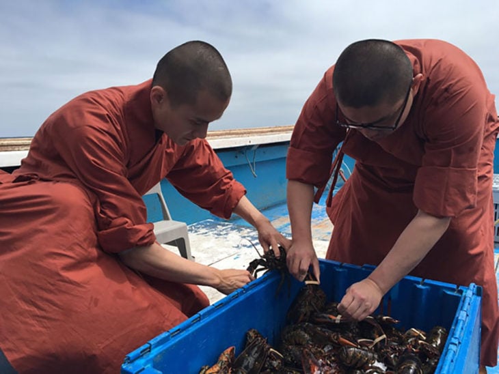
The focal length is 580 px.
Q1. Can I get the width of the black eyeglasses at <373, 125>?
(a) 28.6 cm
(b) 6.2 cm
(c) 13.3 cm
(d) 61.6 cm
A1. c

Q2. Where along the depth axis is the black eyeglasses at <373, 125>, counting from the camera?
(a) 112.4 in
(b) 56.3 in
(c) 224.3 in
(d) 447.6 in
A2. b

